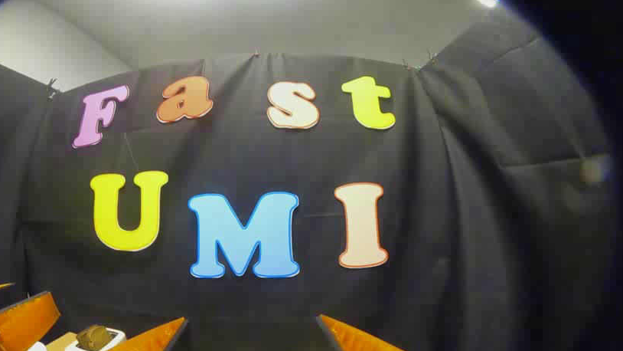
Of the pair the point at 287,237 and the point at 269,109, the one farther out is the point at 269,109.
Between the point at 184,251 and the point at 455,183, the greater distance from the camera belongs to the point at 455,183.
Comparing the point at 324,260 and the point at 439,179, the smaller distance from the camera belongs to the point at 324,260.
From the lens, the point at 106,104 is about 75cm away.
Measured in 3D, the distance from the point at 269,109 to the point at 455,183 is 79cm.
